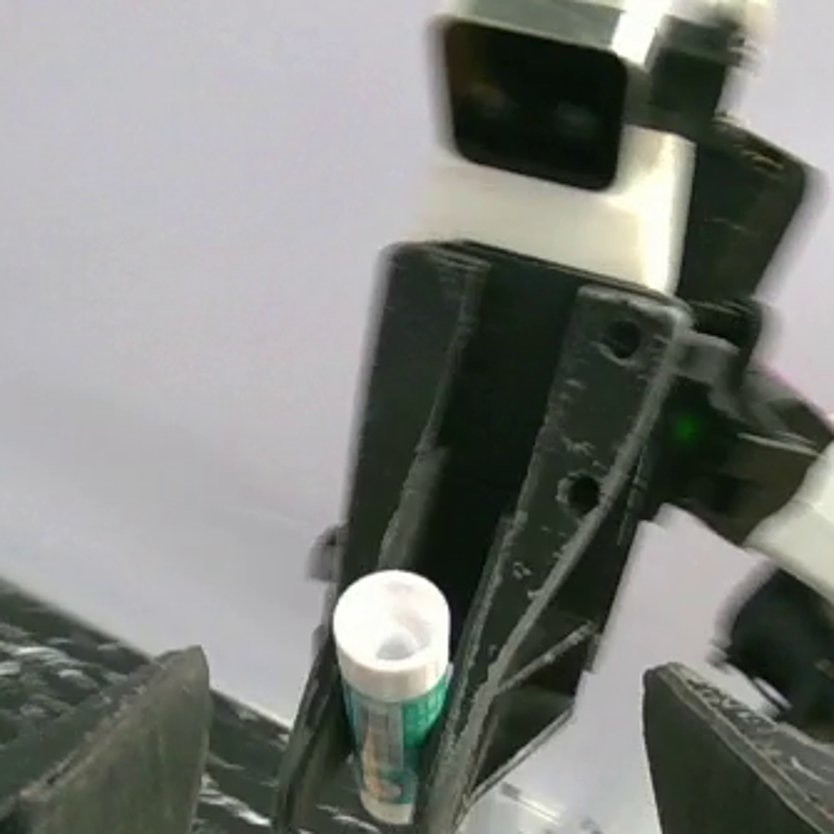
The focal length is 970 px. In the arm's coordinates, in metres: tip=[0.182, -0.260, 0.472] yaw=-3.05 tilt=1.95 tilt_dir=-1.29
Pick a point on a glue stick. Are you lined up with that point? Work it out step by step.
Glue stick: at (392, 618)
Going straight down, the gripper lands: below the image
Offset right in the image ≈ -0.007 m
Offset up in the image ≈ 0.017 m
Image right, in the arm's axes = (cos(yaw), sin(yaw)) = (cos(-3.05), sin(-3.05)) = (-0.996, -0.091)
Image up, in the arm's axes = (-sin(yaw), cos(yaw)) = (0.091, -0.996)
Move = offset right × image right + offset up × image up = -0.007 × (-0.996, -0.091) + 0.017 × (0.091, -0.996) = (0.009, -0.016) m
Target = tip + move = (0.182, -0.260) + (0.009, -0.016) = (0.191, -0.276) m
Length of the move = √(0.009² + (-0.016)²) = 0.018 m
Lined up (within 0.02 m)? 0.018 < 0.02, so yes
